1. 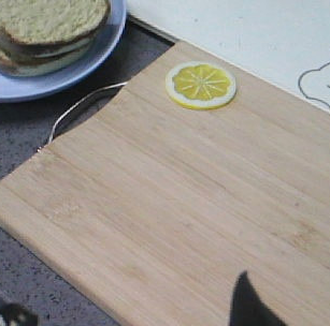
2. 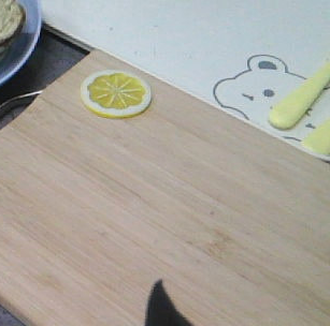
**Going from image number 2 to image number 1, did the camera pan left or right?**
Left.

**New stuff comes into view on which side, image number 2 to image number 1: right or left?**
Left.

